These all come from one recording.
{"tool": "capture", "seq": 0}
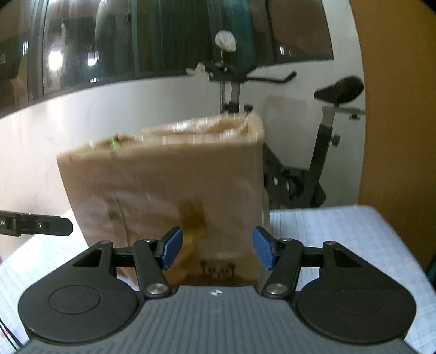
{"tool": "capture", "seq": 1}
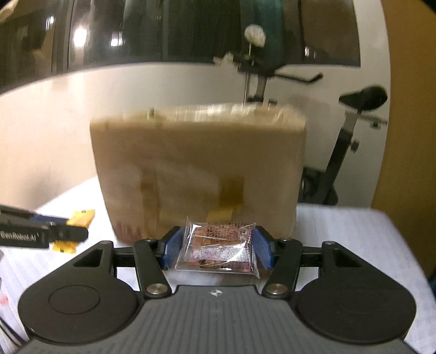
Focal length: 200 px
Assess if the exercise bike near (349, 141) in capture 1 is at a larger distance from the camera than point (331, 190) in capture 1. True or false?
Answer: False.
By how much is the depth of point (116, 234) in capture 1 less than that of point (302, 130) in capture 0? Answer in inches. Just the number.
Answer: 31.9
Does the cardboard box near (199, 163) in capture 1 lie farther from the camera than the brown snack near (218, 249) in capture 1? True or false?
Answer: True.
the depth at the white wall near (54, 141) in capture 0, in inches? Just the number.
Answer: 34.1
